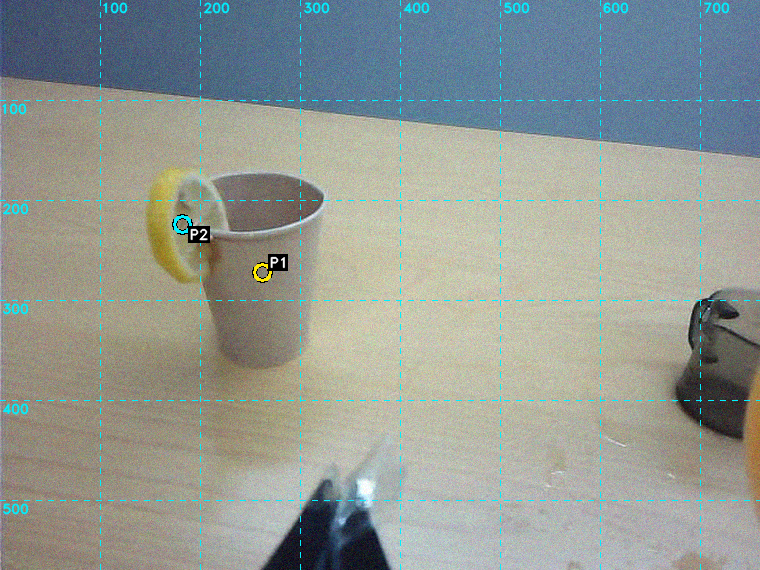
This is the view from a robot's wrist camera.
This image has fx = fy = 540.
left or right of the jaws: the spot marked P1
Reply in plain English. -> Looks like left.
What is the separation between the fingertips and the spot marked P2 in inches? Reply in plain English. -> The gap is 7.1 in.
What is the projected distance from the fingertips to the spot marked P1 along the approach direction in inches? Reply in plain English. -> About 6.8 in along the axis.
